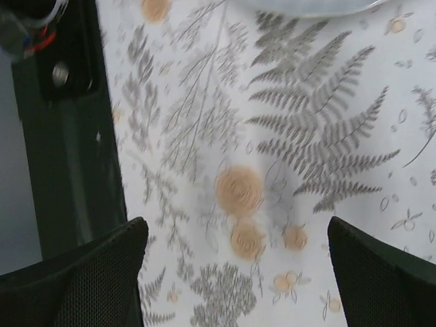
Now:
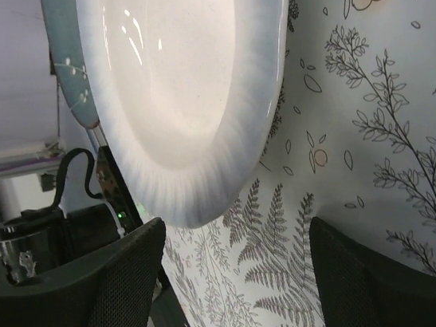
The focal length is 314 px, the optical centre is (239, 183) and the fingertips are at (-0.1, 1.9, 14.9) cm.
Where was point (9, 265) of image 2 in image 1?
out of view
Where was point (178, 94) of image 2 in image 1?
out of view
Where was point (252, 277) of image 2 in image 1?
[261, 97]
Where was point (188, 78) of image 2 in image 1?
out of view
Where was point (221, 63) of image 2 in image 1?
out of view
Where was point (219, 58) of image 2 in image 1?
out of view
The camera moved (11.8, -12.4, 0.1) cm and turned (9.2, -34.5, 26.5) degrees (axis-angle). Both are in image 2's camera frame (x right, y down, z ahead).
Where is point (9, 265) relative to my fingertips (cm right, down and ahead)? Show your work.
Same point in image 1: out of view, so can't triangulate
Depth by eye ≈ 28.5 cm
Right of the camera ≈ -21.2 cm
Down from the camera ≈ 7.5 cm
From the fingertips = (right, down, depth) − fingertips = (-21.2, 7.5, 28.5) − (-0.1, 1.9, 14.9) = (-21.1, 5.6, 13.6) cm
Between the fingers? no
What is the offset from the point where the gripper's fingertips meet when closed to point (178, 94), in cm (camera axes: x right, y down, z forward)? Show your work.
Same point in image 1: out of view, so can't triangulate
Depth by eye ≈ 20.5 cm
Right of the camera = (x − centre x) × depth ÷ focal length = (178 − 239) × 20.5 ÷ 314 = -4.0 cm
Down from the camera = (y − centre y) × depth ÷ focal length = (94 − 183) × 20.5 ÷ 314 = -5.8 cm
From the fingertips = (right, down, depth) − fingertips = (-4.0, -5.8, 20.5) − (-0.1, 1.9, 14.9) = (-3.9, -7.7, 5.6) cm
Between the fingers? no
